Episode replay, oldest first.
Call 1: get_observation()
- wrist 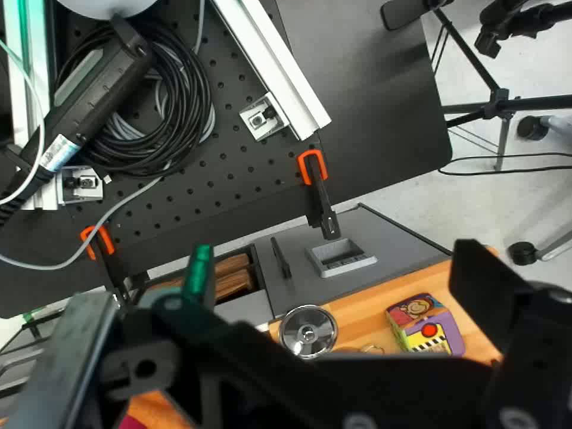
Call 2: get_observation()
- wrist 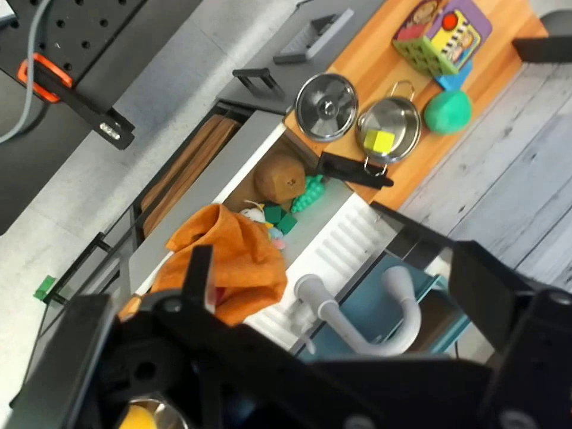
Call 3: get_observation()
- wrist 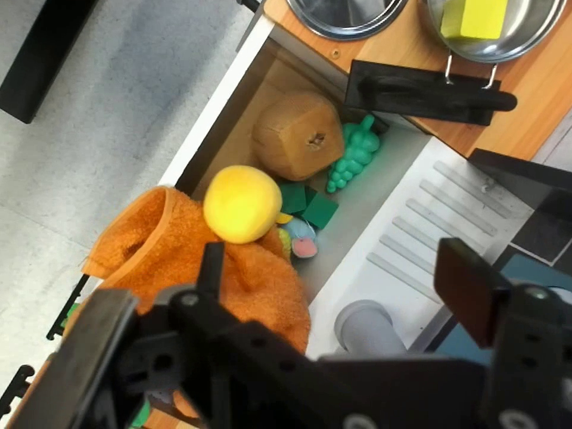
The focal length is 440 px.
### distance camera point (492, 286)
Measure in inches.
5.3 inches

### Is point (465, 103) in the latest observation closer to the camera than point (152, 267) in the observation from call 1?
Yes

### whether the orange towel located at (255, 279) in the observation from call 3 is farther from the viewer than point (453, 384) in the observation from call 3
Yes

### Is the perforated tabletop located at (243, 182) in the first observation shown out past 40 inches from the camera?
No

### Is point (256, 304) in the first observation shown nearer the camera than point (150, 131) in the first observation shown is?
No

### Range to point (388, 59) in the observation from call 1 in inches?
19.2 inches

